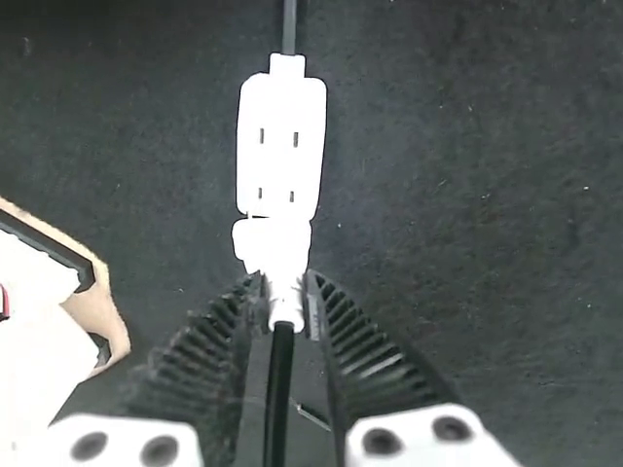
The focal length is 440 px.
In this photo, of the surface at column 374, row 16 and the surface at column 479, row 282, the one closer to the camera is the surface at column 374, row 16.
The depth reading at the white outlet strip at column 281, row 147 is 0.143 m.
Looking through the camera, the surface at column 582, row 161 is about 0.162 m away.
